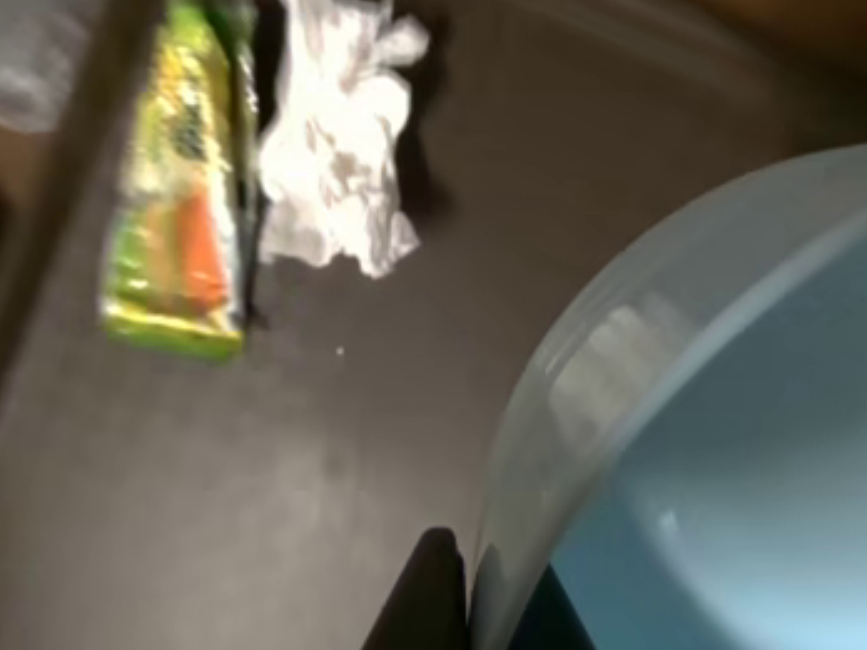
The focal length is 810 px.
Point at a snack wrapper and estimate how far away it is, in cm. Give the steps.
Pixel: (180, 237)
Edges: (169, 347), (208, 0)
Size in pixels = √((208 - 169)² + (347 - 0)²) = 349 px
Physical size ≈ 13.0 cm
Depth = focal length × physical size / size in pixels = 810 × 13.0 / 349 = 30.2 cm
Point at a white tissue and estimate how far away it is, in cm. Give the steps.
Pixel: (330, 188)
Edges: (277, 94), (409, 94)
Size in pixels = 409 - 277 = 132 px
Physical size ≈ 4.8 cm
Depth = focal length × physical size / size in pixels = 810 × 4.8 / 132 = 29.5 cm
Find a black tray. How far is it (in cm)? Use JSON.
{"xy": [180, 504], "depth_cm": 32.5}
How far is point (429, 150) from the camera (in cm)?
30.5
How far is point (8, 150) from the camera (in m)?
0.326
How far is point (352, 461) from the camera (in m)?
0.316
